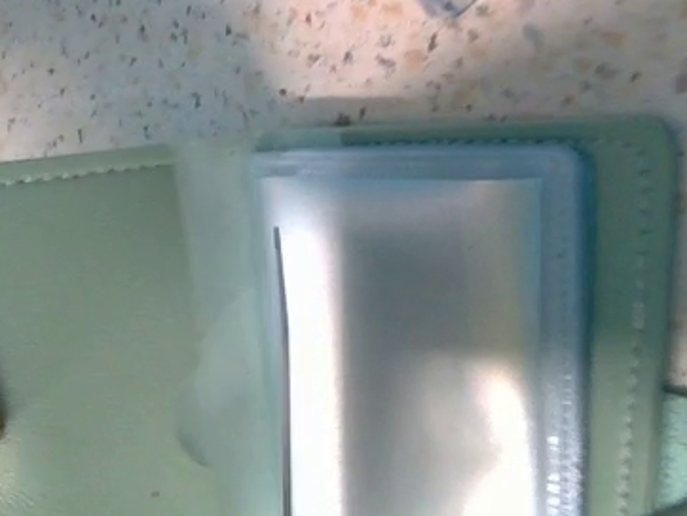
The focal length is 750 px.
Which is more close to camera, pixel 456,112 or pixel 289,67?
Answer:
pixel 456,112
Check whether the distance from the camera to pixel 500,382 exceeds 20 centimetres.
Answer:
no
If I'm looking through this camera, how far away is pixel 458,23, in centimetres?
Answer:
12.6 centimetres
